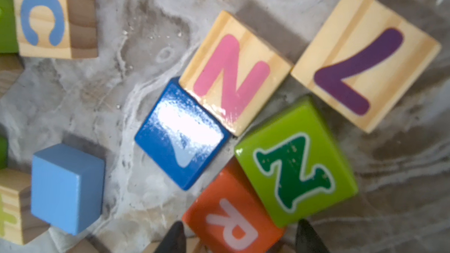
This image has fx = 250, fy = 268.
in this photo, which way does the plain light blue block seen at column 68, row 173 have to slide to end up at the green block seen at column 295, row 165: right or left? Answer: right
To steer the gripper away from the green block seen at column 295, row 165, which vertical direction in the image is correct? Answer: down
